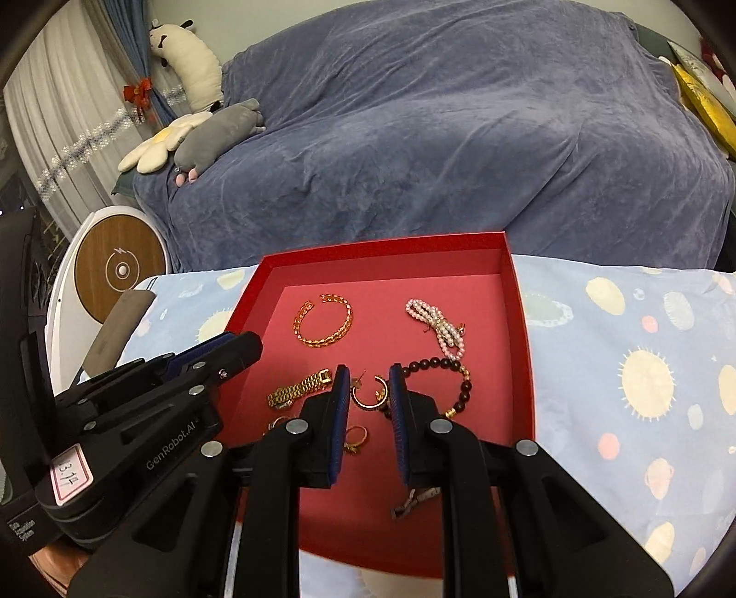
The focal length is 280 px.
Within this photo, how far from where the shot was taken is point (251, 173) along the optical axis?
742mm

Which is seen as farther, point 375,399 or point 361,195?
point 361,195

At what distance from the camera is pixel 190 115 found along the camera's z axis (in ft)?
3.234

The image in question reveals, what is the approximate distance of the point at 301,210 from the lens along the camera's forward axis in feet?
2.510

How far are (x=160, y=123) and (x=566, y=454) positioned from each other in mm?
1909

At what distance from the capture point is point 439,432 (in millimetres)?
73

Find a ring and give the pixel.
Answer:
(355, 439)

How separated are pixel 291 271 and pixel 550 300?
0.847 feet

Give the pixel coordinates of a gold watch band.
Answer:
(299, 389)

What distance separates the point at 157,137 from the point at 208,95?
18.85 inches

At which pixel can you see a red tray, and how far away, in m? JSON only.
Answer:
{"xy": [518, 322], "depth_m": 0.169}

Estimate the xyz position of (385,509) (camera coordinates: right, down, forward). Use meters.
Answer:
(0.011, 0.139, 0.148)

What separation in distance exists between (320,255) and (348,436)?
16.7 cm

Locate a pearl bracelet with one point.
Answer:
(437,322)

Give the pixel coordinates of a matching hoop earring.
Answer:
[369, 393]

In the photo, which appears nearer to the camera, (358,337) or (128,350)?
(358,337)

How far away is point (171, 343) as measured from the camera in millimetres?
314

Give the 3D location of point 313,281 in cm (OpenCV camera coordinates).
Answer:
(-5.9, -1.9, 30.0)

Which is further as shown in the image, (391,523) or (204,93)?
(204,93)

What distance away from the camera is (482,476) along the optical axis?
54 mm

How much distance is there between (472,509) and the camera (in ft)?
0.147

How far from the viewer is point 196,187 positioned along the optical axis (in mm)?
840

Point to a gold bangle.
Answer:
(324, 320)
